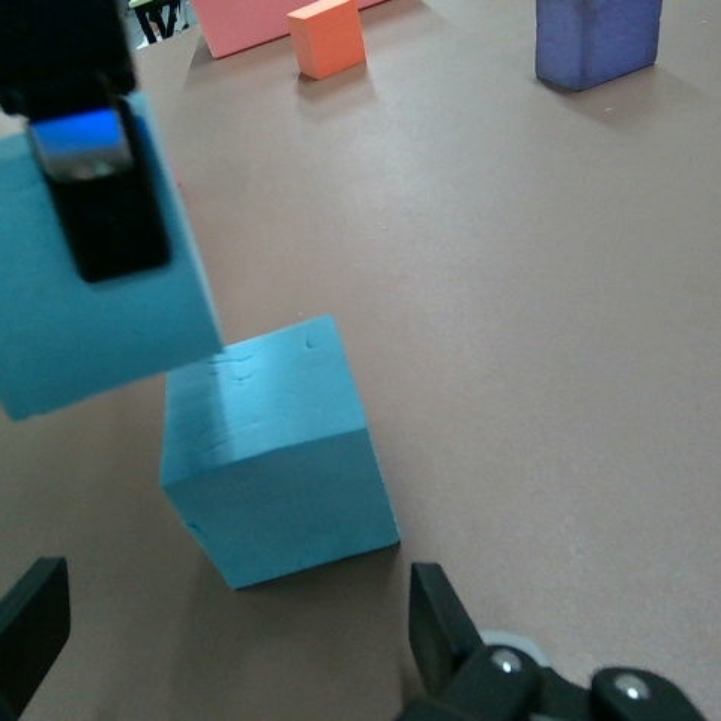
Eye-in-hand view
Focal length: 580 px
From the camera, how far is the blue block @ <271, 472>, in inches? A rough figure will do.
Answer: 7 inches
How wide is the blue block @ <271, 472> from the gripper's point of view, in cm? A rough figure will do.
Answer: 6 centimetres
